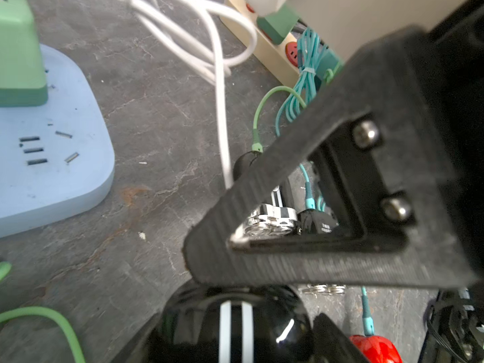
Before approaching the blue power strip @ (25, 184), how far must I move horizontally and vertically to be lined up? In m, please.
0.10 m to the left and 0.04 m up to line up with the blue power strip @ (25, 184).
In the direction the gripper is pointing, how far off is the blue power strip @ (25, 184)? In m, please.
Something like 0.04 m.
